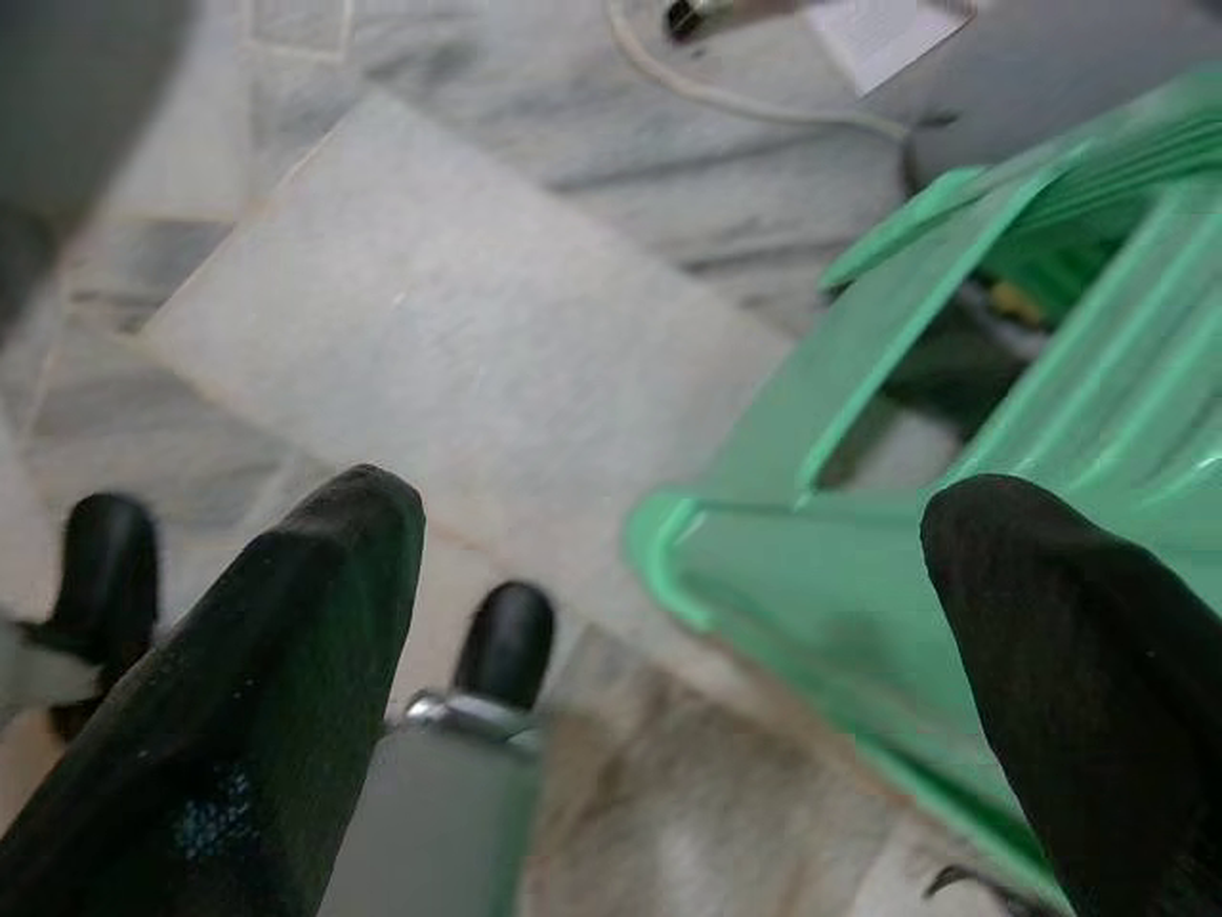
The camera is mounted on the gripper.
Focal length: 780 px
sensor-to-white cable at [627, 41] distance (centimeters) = 66
